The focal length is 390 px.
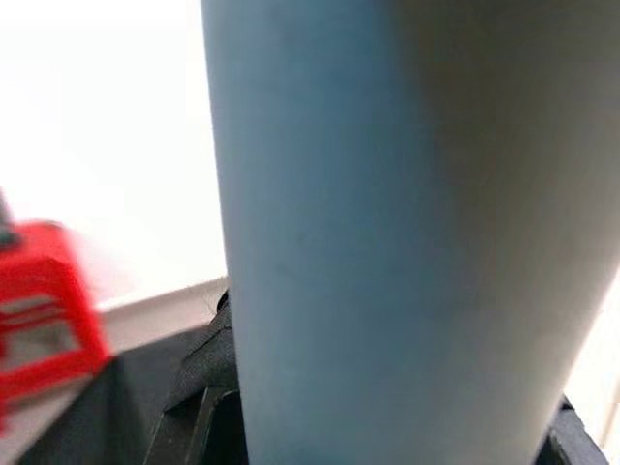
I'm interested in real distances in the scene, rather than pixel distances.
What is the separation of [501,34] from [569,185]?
17 millimetres

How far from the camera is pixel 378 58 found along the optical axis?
3.4 centimetres

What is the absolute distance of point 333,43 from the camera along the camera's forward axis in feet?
0.11

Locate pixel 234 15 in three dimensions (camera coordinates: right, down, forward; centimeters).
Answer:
(-0.7, -2.1, 3.8)

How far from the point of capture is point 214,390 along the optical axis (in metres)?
0.07

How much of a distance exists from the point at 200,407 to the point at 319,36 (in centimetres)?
5.7

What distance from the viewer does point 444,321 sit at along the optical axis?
0.04 meters

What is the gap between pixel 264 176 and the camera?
43 mm

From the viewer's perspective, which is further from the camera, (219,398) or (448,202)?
(219,398)

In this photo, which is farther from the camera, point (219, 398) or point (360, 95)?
point (219, 398)

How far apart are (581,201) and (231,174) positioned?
3.9 centimetres

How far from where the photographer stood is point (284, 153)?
0.04 m

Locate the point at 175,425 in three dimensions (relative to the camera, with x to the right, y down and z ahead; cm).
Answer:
(-2.1, 3.1, 6.2)

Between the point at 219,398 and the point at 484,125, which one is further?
the point at 219,398

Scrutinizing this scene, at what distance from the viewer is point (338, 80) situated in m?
0.04

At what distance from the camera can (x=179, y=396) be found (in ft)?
0.22

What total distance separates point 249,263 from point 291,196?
1.3 cm
